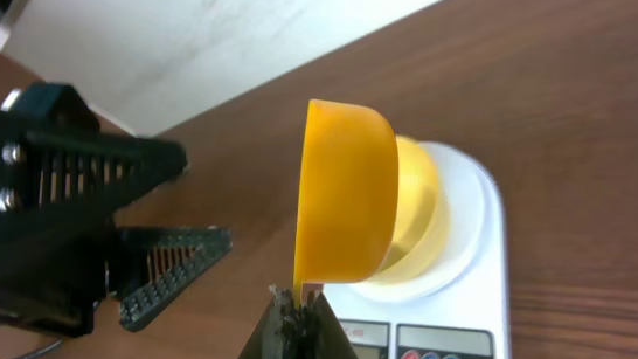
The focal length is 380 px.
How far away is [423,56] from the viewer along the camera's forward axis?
18.43 inches

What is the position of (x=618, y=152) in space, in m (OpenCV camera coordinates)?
(0.215, -0.019, 0.279)

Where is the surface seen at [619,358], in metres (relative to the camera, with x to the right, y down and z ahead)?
(0.171, 0.102, 0.223)

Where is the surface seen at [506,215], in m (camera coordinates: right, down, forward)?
(0.147, 0.028, 0.304)

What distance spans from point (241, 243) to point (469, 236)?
12.22 inches

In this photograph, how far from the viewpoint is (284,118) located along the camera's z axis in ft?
1.969

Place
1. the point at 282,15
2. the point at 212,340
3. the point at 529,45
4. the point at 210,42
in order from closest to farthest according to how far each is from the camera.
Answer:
the point at 529,45
the point at 212,340
the point at 282,15
the point at 210,42

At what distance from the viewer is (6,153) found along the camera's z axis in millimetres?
140

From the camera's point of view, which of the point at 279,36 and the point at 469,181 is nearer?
the point at 469,181

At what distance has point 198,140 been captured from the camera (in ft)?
2.527

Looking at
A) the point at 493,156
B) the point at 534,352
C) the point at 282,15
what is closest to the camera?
the point at 534,352

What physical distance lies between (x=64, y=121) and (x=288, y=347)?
210 mm

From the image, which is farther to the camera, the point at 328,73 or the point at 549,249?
the point at 328,73

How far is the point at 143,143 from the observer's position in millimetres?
156

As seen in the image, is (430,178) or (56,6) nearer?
(430,178)

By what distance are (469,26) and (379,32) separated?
0.148 metres

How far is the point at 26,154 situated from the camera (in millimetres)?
146

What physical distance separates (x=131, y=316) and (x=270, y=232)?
263 mm

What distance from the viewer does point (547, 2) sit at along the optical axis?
0.391 meters

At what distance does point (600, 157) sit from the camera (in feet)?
0.934

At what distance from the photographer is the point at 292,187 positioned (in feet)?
1.624

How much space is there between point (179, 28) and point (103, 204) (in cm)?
59.4

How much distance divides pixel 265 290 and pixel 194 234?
209 millimetres
